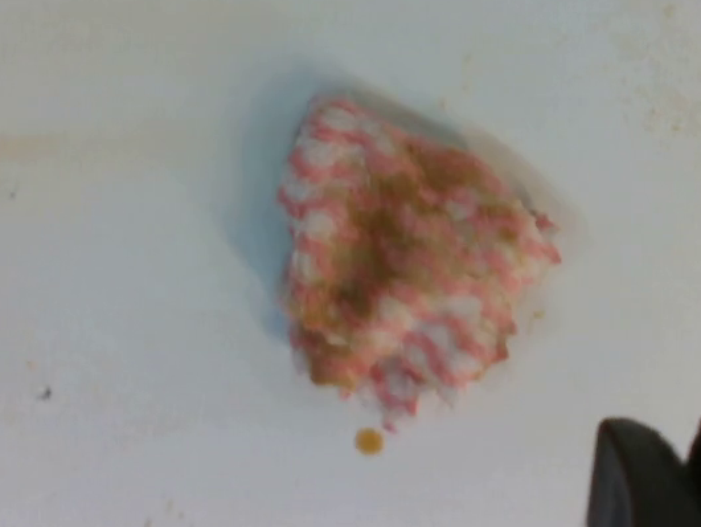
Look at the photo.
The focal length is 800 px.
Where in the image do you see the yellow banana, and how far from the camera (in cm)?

No yellow banana in this image.

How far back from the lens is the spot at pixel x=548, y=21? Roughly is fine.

About 32 centimetres.

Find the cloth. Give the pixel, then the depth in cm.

x=402, y=278, 29 centimetres

